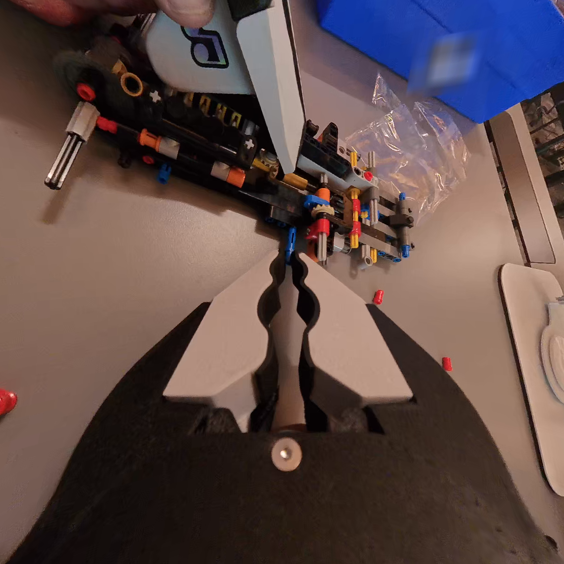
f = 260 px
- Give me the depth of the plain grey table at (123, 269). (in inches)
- Looks like 4.6 inches.
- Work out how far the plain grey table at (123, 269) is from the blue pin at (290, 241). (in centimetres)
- Approximately 8.5 centimetres.
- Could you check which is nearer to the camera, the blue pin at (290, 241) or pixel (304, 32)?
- Should be the blue pin at (290, 241).
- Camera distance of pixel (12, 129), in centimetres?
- That's 10.9 centimetres.
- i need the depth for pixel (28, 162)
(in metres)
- I'd estimate 0.109 metres.
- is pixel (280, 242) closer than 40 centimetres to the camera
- Yes.
